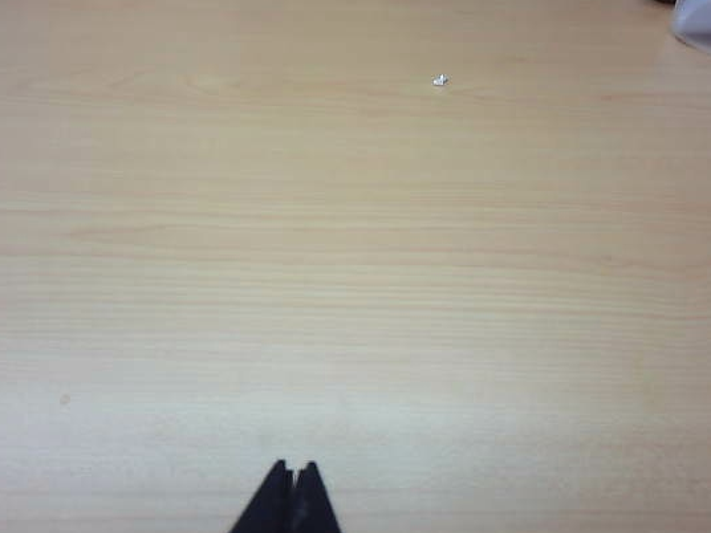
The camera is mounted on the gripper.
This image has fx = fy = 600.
Operator: What's the range from the camera to the point at (174,503)? Tell me briefly.
Robot: The point at (174,503) is at a depth of 213 millimetres.
Operator: How far is the point at (174,503) away from the point at (85,25)? Use a full sentence.
Robot: As the crow flies, the point at (174,503) to the point at (85,25) is 520 millimetres.
Operator: The point at (247,53) vs the point at (32,479), which is nearer the lens? Use a full sentence.
Robot: Of the two, the point at (247,53) and the point at (32,479), the one nearest the camera is the point at (32,479).
Operator: How much distance separates the camera from the point at (97,62)? Tell me briefly.
Robot: The camera depth at the point at (97,62) is 509 millimetres.
Operator: Depth order question: does the point at (235,338) come after the point at (85,25) going away from the camera? Yes or no?
Robot: no
Operator: Depth of the point at (642,452) from the viewer? Use a full sentence.
Robot: Along the camera's viewing axis, the point at (642,452) is 232 millimetres out.
